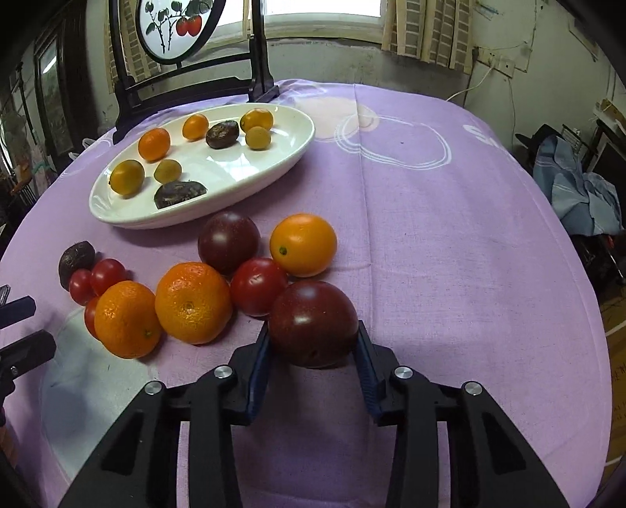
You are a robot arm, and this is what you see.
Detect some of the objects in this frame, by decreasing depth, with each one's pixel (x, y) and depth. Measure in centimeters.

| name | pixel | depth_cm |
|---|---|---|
| yellow green fruit | [262, 117] | 23.6 |
| dark brown dried date | [223, 135] | 23.2 |
| yellow green fruit | [257, 138] | 22.4 |
| white oval plate | [230, 175] | 20.8 |
| yellow green fruit | [168, 170] | 18.5 |
| yellow green fruit | [127, 177] | 17.5 |
| dark brown dried date | [171, 193] | 15.1 |
| red cherry tomato | [255, 286] | 11.6 |

